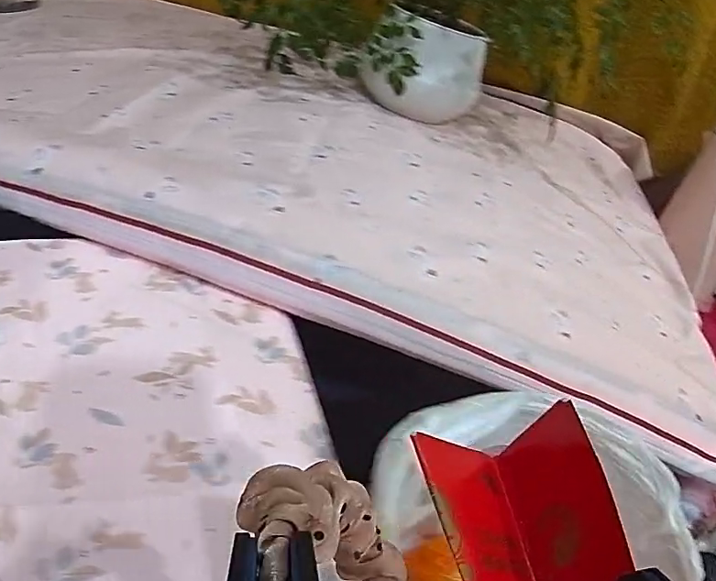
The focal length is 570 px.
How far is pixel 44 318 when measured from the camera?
326 millimetres

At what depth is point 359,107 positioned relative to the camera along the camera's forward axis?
2.276 feet

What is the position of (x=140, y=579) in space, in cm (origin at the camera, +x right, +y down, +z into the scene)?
(-9.9, 13.2, 22.1)

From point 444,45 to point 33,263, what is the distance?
52.2 centimetres

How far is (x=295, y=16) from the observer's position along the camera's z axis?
57.7 centimetres

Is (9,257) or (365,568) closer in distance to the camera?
(365,568)

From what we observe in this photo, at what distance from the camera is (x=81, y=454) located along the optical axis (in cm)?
26.2

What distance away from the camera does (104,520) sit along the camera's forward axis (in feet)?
0.78

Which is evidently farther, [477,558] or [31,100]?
[31,100]

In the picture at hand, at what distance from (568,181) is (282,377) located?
0.56 meters

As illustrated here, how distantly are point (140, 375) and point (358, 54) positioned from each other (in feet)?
1.71

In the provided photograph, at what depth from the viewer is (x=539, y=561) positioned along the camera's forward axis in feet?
0.58

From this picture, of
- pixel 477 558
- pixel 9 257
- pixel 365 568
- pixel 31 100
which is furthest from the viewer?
pixel 31 100

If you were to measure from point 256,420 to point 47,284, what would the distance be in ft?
0.59

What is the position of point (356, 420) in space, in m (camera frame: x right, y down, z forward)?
(-0.001, 0.094, 0.406)

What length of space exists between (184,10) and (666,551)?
1080 mm

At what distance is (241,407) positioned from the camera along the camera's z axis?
31.8 cm

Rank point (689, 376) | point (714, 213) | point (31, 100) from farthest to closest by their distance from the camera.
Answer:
point (714, 213)
point (31, 100)
point (689, 376)

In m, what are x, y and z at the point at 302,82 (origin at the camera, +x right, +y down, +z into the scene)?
(-0.064, -0.277, 0.712)

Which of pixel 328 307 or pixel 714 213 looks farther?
pixel 714 213

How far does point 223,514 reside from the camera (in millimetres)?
262

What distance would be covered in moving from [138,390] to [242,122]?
34.6 centimetres

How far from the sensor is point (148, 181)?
40.2 cm
